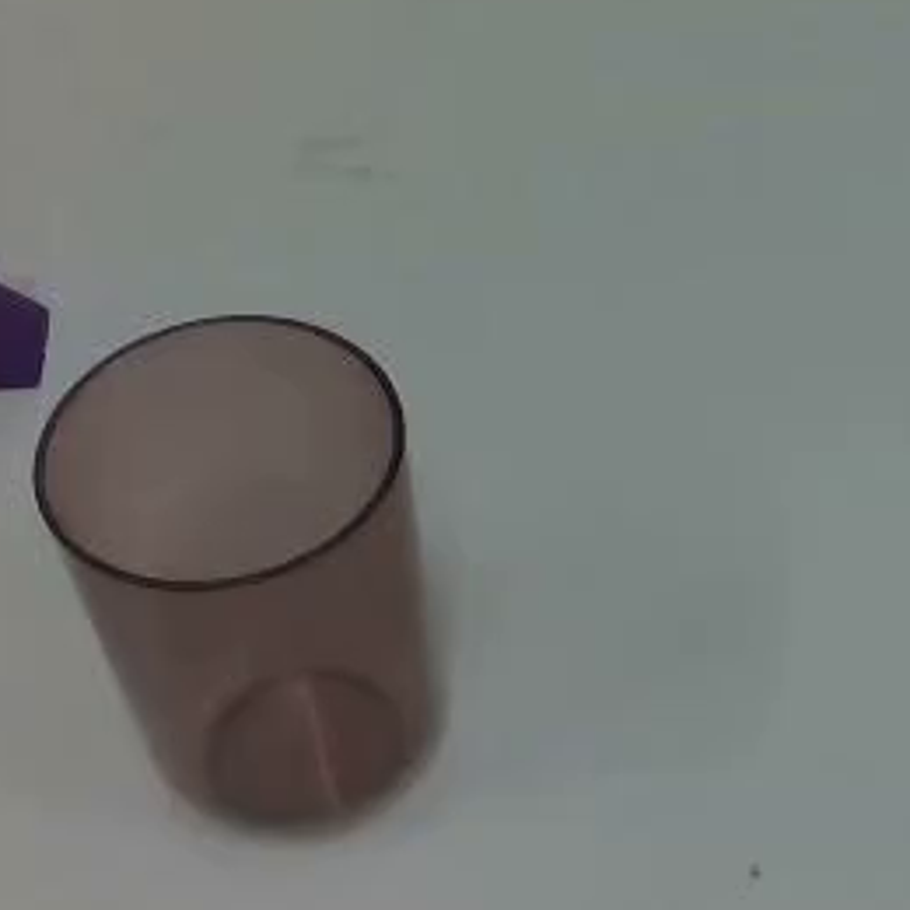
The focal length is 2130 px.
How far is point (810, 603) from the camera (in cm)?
49.2
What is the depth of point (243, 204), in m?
0.590
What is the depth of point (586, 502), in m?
0.514
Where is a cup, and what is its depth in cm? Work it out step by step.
Location: (218, 470)
Opposite edges: (205, 318), (259, 819)
Apparent span = sqrt((259 - 205)**2 + (819 - 318)**2) = 504 px
Actual span ~ 10.5 cm
Depth = focal length * actual span / apparent span = 2130 * 10.5 / 504 = 44.4 cm
